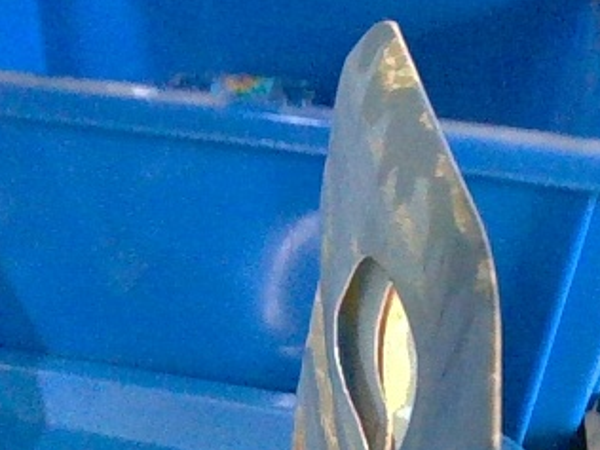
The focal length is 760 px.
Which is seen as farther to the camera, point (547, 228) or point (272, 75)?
point (272, 75)

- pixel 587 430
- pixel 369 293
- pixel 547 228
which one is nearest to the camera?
pixel 369 293

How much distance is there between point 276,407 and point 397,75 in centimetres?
29.7

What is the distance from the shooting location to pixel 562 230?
0.993ft

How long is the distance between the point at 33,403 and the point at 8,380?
0.058 ft

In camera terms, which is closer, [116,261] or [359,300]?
[359,300]

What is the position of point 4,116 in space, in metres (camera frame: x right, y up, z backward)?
(-0.123, 0.044, -0.322)

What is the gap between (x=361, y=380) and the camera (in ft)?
0.315

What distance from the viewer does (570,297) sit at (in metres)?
0.320

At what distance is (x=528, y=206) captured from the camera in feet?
0.985

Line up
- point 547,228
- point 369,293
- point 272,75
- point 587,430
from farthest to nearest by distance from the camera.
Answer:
1. point 272,75
2. point 587,430
3. point 547,228
4. point 369,293

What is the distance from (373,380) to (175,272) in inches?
10.46

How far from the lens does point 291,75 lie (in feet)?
2.119

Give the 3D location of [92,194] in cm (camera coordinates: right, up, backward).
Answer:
(-9.2, 1.3, -33.9)

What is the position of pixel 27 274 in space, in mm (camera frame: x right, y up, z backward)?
(-134, -25, -373)

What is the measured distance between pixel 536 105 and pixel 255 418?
368 mm

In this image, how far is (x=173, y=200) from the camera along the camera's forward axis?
0.331m

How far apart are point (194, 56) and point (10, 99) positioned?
353mm

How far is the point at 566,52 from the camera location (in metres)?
0.583

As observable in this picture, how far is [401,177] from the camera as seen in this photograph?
8.1cm

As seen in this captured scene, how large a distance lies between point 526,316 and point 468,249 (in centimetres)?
27.4

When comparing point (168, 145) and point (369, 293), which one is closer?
point (369, 293)

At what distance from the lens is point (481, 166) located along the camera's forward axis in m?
0.290
